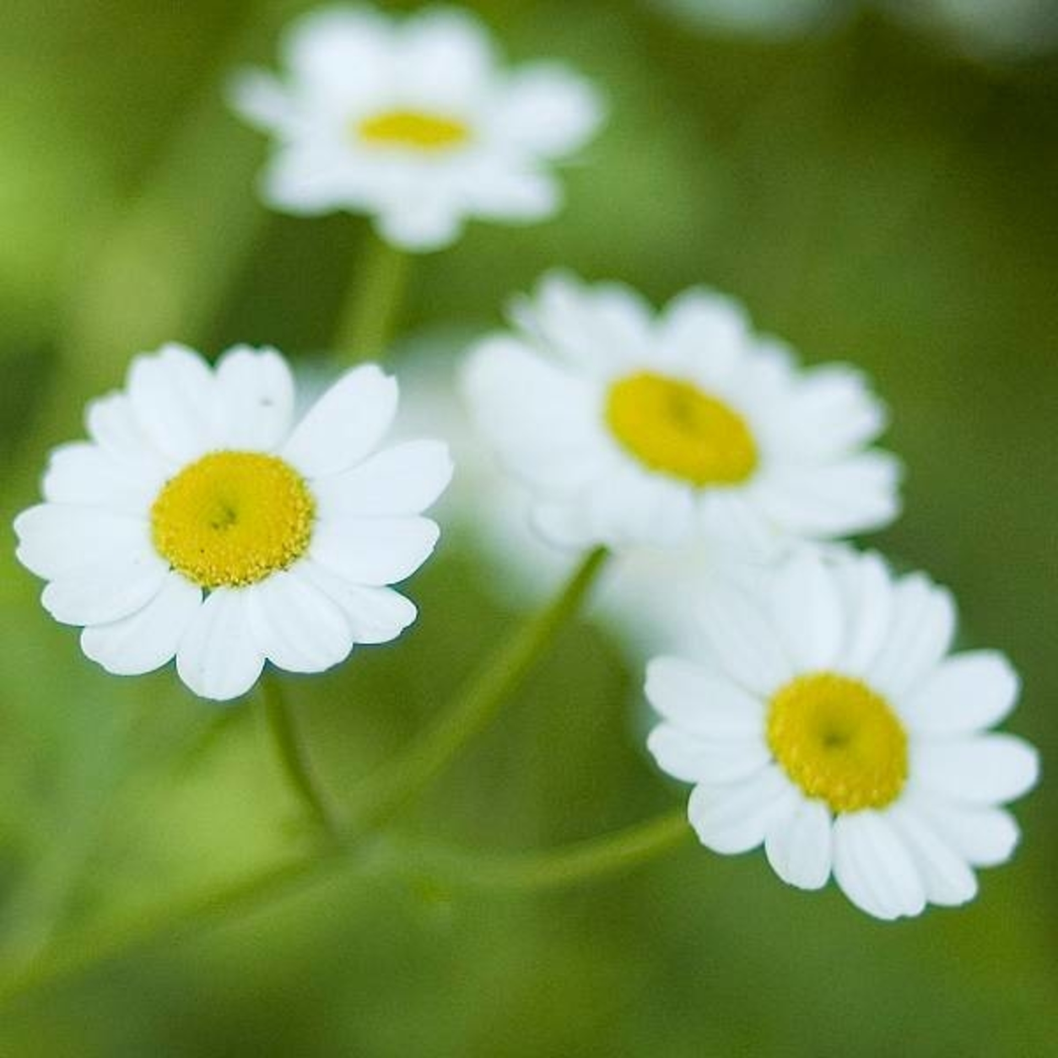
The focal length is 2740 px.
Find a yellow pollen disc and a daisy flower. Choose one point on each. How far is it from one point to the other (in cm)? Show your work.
Yellow pollen disc: pixel (233, 517), depth ≈ 12.3 cm
Daisy flower: pixel (676, 424), depth ≈ 14.6 cm
Difference in the image plane ≈ 2.2 cm
Depth difference = 14.6 - 12.3 = 2.3 cm
Distance = sqrt(difference in the image plane^2 + depth difference^2) = sqrt(2.2^2 + 2.3^2) = 3.2 cm
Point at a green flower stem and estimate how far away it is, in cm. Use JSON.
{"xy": [543, 862], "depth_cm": 13.5}
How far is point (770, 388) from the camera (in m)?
0.155
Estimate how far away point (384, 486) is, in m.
0.124
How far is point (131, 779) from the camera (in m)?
0.157
